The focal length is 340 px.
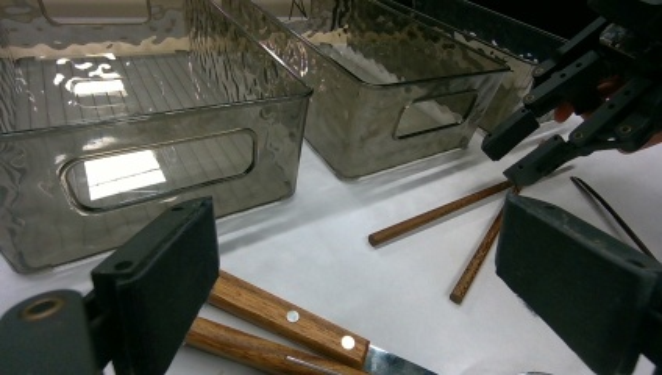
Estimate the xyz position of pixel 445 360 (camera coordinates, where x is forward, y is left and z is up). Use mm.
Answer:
(162, -55, -83)

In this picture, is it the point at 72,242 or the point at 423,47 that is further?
the point at 423,47

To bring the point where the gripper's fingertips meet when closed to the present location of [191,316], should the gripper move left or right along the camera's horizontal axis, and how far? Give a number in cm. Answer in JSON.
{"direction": "left", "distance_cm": 4.2}

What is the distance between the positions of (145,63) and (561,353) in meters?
0.409

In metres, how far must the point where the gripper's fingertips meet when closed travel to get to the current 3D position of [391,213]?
0.125

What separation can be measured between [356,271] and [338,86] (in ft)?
0.385

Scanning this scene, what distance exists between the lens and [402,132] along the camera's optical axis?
316mm

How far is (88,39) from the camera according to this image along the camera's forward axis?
322 millimetres

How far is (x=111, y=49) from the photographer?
0.336m

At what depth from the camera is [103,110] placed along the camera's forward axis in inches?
10.55

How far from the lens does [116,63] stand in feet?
1.085

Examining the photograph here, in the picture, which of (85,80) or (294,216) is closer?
(294,216)

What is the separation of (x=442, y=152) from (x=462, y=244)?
0.353 ft

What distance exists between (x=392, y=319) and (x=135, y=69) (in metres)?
0.327

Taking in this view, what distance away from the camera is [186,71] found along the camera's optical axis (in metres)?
0.341

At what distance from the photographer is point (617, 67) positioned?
0.717 ft

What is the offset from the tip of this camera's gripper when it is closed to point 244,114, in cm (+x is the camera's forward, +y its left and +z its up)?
(5.1, 5.1, 4.3)

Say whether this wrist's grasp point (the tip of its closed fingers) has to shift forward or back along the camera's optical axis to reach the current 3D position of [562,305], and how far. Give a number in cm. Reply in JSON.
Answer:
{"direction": "back", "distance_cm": 4.7}

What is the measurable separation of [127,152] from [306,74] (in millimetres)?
144

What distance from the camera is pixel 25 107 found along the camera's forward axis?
0.839 feet

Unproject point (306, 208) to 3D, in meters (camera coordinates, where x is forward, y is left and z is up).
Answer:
(0.224, 0.016, -0.014)

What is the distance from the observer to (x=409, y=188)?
10.18 inches

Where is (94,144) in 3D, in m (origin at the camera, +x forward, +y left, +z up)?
(0.135, 0.095, 0.017)

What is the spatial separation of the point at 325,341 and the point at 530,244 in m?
0.105

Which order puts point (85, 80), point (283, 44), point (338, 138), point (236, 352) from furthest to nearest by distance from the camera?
point (85, 80) > point (283, 44) > point (338, 138) > point (236, 352)

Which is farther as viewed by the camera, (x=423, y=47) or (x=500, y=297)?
(x=423, y=47)

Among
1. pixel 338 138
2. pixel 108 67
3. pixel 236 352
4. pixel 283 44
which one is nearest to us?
pixel 236 352
